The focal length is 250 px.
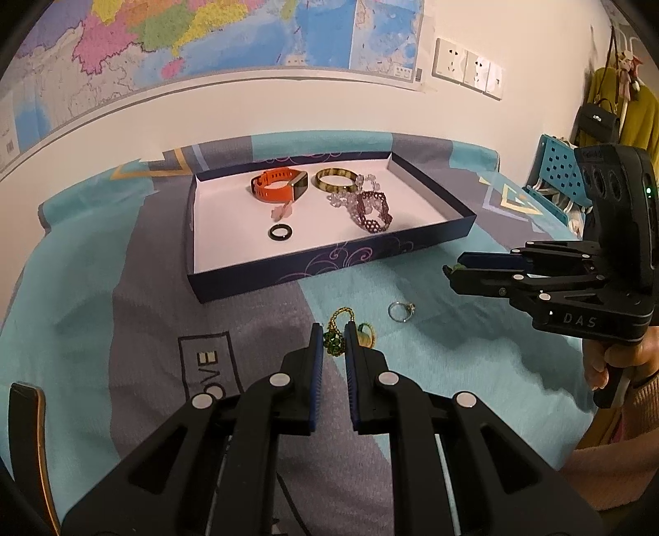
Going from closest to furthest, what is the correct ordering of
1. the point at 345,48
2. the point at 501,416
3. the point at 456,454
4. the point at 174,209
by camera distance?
the point at 456,454
the point at 501,416
the point at 174,209
the point at 345,48

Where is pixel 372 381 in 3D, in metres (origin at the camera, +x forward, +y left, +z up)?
(0.081, -0.014, -0.040)

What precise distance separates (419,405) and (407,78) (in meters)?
0.50

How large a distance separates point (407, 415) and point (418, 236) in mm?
195

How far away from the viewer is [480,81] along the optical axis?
0.39 m

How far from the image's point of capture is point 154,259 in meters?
0.20

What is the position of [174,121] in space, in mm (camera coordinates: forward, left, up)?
(281, 237, 218)

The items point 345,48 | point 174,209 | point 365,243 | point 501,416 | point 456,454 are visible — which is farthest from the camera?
point 345,48

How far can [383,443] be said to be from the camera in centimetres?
12.1

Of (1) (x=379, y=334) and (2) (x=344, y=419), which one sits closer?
(2) (x=344, y=419)

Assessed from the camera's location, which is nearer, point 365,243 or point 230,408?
point 230,408

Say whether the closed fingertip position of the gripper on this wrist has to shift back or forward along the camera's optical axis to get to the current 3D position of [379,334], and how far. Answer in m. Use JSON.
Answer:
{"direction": "forward", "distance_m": 0.046}

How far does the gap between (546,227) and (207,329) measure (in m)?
0.52

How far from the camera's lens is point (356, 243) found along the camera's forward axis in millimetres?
202

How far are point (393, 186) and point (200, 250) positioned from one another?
26.5 centimetres

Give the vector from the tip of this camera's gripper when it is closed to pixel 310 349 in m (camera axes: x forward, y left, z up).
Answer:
(-0.031, 0.008, 0.001)

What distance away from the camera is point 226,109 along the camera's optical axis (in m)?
0.31

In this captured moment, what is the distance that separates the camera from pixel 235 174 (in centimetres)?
29.7

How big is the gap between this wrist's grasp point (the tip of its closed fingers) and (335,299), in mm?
66

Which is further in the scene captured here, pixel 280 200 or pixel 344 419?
pixel 280 200

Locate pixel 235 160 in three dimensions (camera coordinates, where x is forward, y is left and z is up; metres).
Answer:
(0.347, 0.148, 0.163)

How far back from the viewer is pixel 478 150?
0.51 metres

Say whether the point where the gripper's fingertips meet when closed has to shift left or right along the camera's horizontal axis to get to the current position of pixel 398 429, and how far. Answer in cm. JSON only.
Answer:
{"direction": "right", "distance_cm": 1.8}

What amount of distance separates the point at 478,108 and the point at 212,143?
0.58 metres

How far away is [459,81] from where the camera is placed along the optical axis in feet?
1.24

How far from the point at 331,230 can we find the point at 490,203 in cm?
28.4

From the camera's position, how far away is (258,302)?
18.6cm
